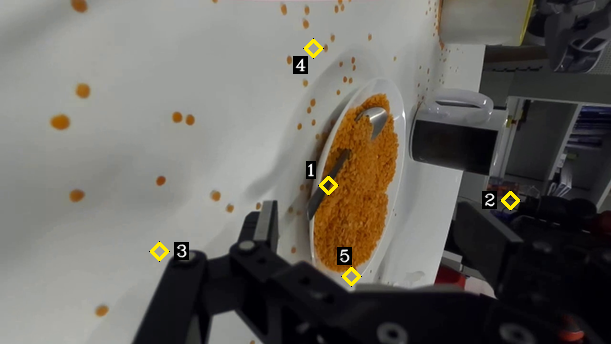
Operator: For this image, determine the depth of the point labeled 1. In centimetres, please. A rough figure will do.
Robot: 22 centimeters
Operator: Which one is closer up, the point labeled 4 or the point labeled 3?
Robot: The point labeled 3
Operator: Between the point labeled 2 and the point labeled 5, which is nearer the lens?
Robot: The point labeled 5
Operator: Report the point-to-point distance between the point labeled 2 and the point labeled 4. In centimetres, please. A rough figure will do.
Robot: 286 centimeters
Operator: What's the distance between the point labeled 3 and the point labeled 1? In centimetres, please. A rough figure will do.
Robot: 11 centimeters
